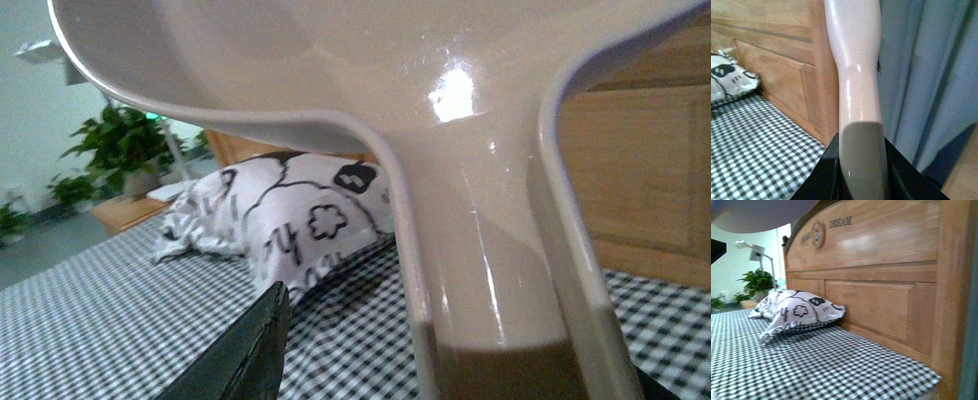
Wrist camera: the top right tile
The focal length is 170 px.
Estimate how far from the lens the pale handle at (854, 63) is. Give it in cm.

9.3 cm

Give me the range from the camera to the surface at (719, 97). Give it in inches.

25.3 in

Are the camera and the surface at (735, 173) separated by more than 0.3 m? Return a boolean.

True

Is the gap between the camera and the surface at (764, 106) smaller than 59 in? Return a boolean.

True

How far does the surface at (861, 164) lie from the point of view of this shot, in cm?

7.2 cm

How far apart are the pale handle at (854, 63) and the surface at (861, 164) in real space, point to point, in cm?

5.4 cm

